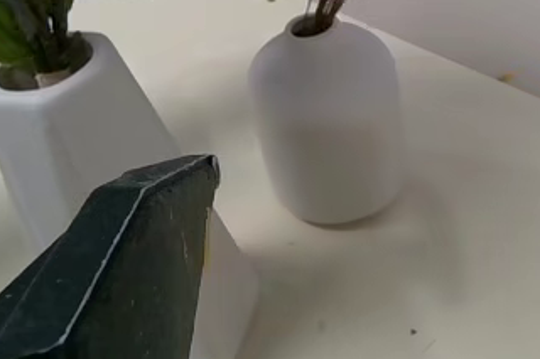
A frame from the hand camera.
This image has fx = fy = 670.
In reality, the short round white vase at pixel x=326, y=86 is 7 centimeters wide.
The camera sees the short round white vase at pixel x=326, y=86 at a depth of 29 centimeters.
